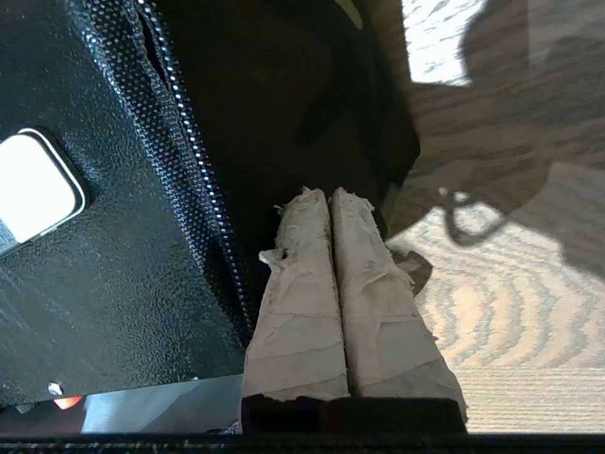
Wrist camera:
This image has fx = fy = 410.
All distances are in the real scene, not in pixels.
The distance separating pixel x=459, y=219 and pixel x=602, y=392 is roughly 16 centimetres.
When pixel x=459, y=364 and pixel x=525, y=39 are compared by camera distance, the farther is pixel x=459, y=364.
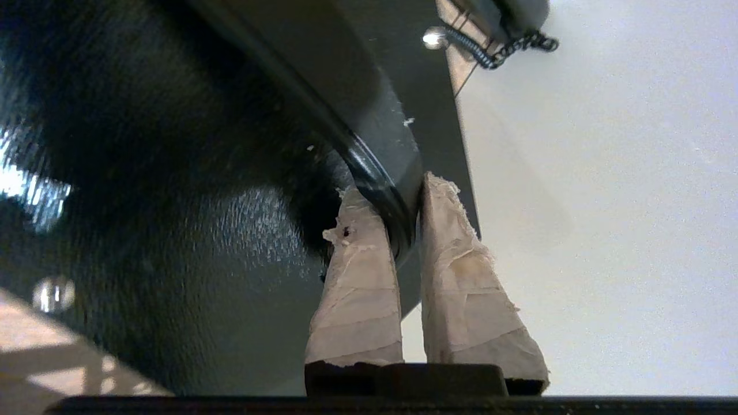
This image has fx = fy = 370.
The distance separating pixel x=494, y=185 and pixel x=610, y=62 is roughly 19 centimetres.
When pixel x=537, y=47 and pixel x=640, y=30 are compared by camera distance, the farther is pixel x=537, y=47.
